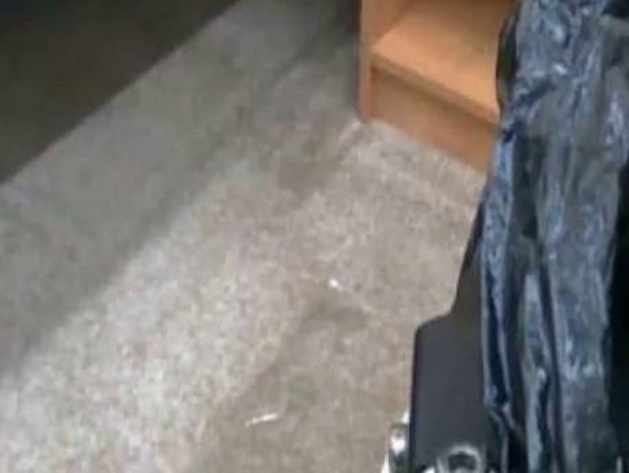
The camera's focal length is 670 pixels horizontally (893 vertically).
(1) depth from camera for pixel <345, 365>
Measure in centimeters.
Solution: Approximately 55.5 cm.
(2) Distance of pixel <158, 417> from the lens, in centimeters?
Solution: The depth is 53.2 cm.
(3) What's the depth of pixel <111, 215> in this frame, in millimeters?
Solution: Looks like 666 mm.
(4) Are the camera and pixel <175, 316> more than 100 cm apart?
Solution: No
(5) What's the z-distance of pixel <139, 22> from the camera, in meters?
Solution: Its depth is about 0.865 m.
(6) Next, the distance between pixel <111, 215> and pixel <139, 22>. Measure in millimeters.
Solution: Somewhere around 265 mm.
